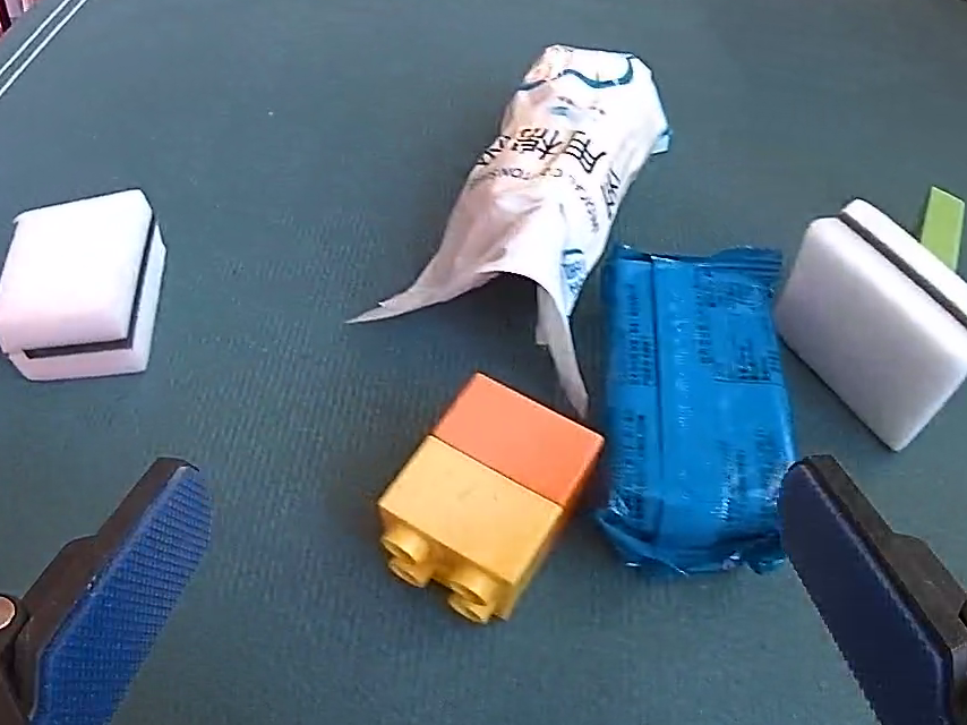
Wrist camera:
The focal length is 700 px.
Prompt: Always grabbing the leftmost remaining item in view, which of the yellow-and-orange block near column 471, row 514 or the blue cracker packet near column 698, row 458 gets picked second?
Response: the blue cracker packet

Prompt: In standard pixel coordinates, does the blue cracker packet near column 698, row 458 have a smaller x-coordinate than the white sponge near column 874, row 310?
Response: yes

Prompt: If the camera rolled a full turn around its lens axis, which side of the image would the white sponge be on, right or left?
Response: right

